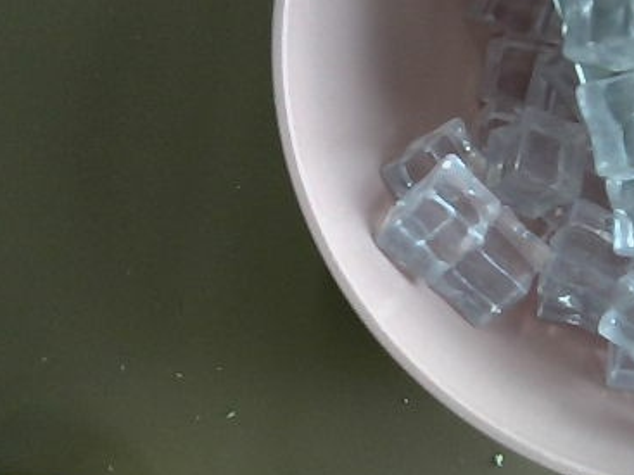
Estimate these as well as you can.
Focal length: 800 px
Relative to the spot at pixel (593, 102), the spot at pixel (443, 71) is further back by 6.7 cm.
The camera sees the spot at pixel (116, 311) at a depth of 31.2 cm.
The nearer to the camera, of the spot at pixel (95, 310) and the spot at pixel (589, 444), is the spot at pixel (589, 444).
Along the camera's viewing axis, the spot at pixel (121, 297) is 31.1 cm out.
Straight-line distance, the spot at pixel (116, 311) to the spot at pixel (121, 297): 0.6 cm.
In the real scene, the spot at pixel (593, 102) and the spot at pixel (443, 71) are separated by 7.4 cm, point to point.
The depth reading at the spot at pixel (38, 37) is 31.6 cm.
